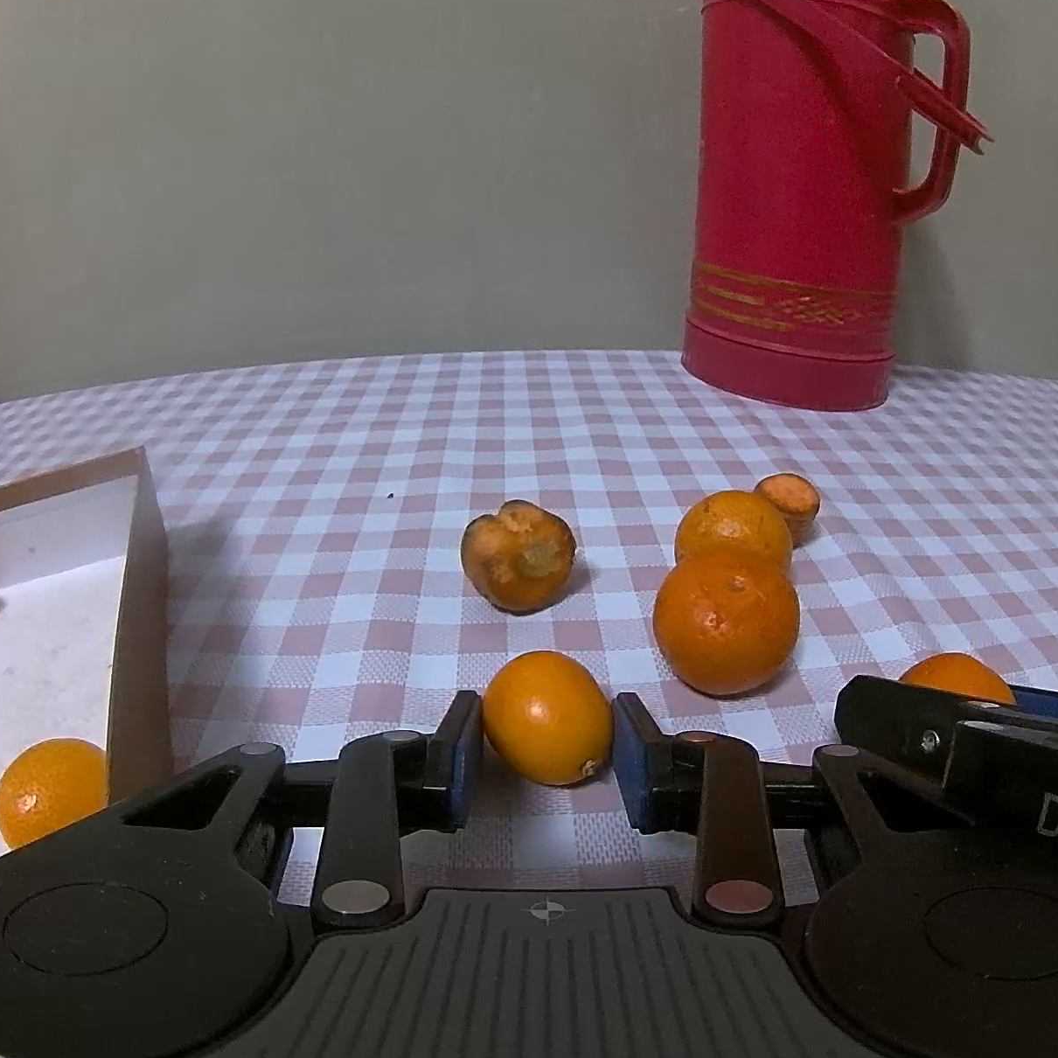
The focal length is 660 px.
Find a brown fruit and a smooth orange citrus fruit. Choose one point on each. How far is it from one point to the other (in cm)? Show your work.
Brown fruit: at (516, 552), depth ≈ 20.1 cm
Smooth orange citrus fruit: at (725, 619), depth ≈ 16.5 cm
Gap in the image plane ≈ 5.8 cm
Depth gap = 20.1 − 16.5 = 3.6 cm
Total distance = √(gap in the image plane² + depth gap²) = √(5.8² + 3.6²) = 6.8 cm
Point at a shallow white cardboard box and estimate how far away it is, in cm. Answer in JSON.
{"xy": [59, 560], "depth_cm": 21.5}
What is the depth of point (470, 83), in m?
0.389
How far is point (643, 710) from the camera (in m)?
0.132
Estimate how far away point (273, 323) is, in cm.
47.8
